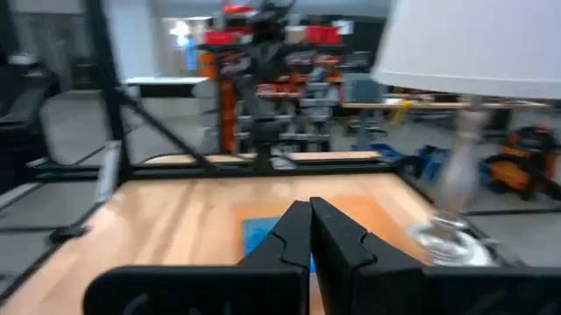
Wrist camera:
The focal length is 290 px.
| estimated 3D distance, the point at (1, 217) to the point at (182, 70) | 3.45 m |
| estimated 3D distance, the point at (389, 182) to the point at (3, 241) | 2.37 m |
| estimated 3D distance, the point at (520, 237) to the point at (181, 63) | 4.94 m |
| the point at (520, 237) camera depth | 1.87 m |
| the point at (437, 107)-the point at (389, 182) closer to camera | the point at (389, 182) |
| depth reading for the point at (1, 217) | 2.06 m |
